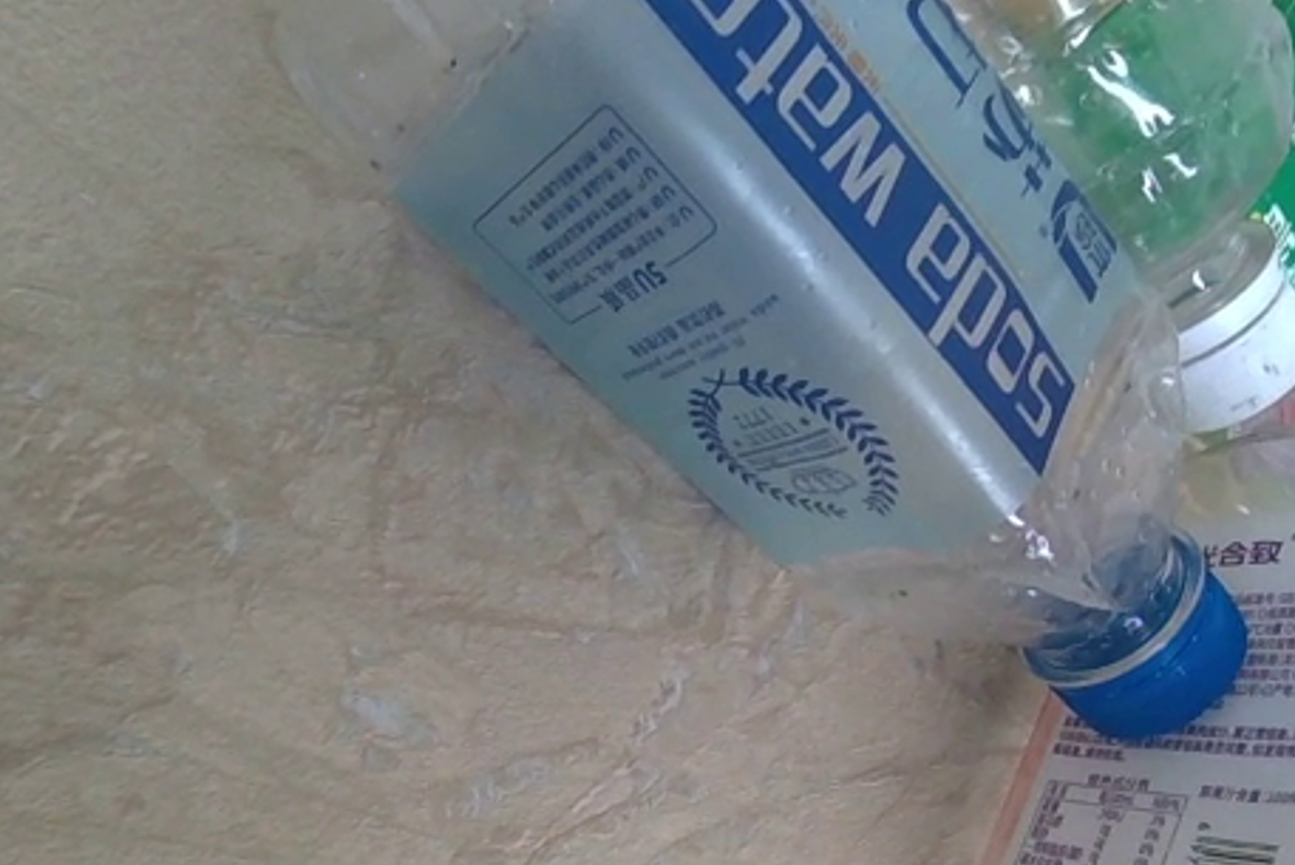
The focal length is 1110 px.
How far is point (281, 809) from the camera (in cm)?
13.5
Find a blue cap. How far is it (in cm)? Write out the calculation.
Location: (1174, 684)
Edge pixels: (1068, 705), (1245, 627)
Size in pixels = sqrt((1245 - 1068)^2 + (705 - 627)^2) = 193 px
True size: about 3.1 cm
Depth = focal length * true size / size in pixels = 1110 * 3.1 / 193 = 17.8 cm
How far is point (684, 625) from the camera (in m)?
0.169
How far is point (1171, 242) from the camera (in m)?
0.164
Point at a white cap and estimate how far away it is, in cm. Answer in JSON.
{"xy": [1248, 353], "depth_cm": 18.3}
